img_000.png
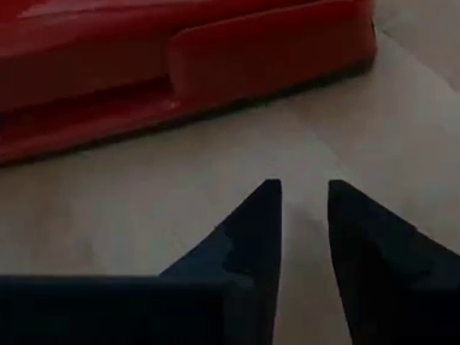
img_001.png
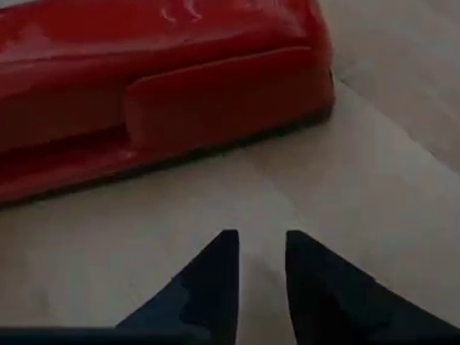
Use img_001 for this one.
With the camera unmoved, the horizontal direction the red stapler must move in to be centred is right.
